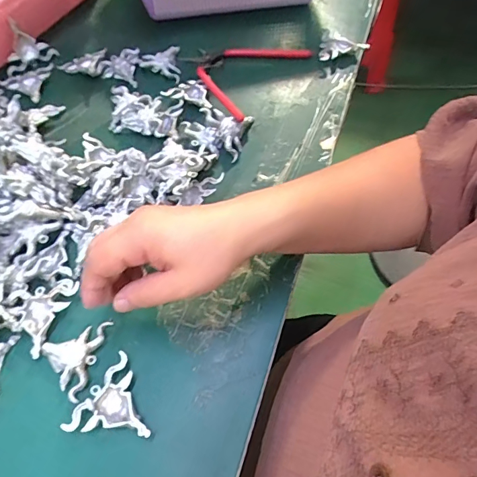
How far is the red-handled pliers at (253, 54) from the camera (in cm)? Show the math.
Opposite edges: (236, 120), (311, 50)
True size parallel to the image plane ≈ 11.8 cm
Size in pixels = sqrt((311 - 236)^2 + (120 - 50)^2) = 103 px
Focal length ≈ 410 px
Depth = focal length * true size / size in pixels = 410 * 11.8 / 103 = 47.0 cm
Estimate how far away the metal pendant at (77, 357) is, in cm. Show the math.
Opposite edges: (108, 321), (72, 403)
True size parallel to the image plane ≈ 6.9 cm
Size in pixels = sqrt((108 - 72)^2 + (403 - 321)^2) = 90 px
Depth = focal length * true size / size in pixels = 410 * 6.9 / 90 = 31.4 cm
